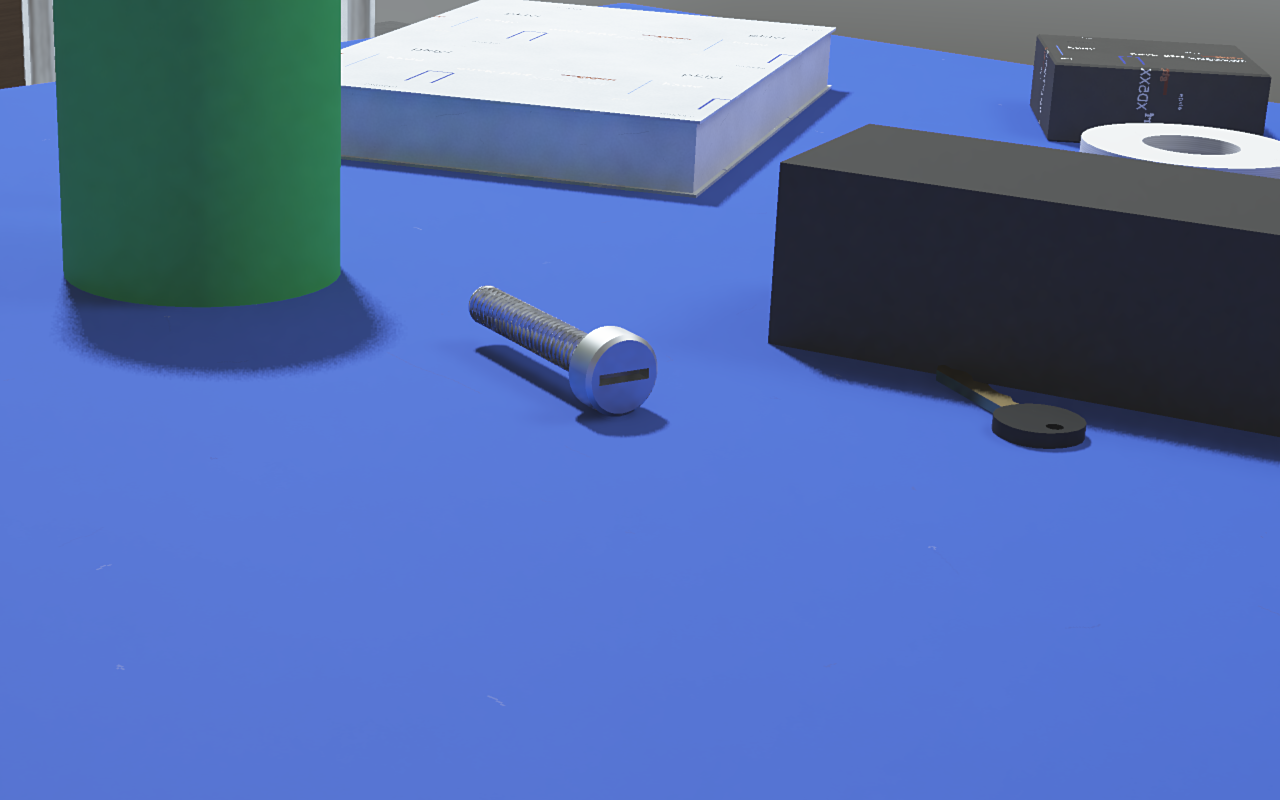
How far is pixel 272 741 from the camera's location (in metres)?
0.328

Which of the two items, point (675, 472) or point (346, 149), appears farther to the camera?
point (346, 149)

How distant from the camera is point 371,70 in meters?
0.740

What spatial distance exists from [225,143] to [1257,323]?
25.1cm

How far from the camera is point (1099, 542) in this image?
1.384 ft

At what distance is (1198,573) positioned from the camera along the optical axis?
0.409 meters

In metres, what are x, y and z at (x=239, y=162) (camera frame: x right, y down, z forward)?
(-0.100, -0.059, 0.538)

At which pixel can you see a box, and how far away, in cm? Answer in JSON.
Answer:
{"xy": [1144, 85], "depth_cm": 79.5}

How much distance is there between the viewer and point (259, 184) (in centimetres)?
54.3

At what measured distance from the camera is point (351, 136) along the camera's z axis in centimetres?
71.8

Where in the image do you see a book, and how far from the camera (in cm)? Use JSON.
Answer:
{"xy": [578, 93], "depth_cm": 71.7}

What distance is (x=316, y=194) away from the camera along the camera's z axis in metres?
0.558

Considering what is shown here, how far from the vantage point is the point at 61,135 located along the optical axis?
553 mm

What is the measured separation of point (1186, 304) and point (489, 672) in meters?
0.212

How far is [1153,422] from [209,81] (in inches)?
9.48

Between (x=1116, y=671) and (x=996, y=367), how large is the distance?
158 millimetres

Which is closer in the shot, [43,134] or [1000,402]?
[1000,402]

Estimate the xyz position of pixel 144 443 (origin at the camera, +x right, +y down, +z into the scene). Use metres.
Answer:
(-0.103, 0.009, 0.450)

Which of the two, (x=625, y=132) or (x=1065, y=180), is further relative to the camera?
(x=625, y=132)
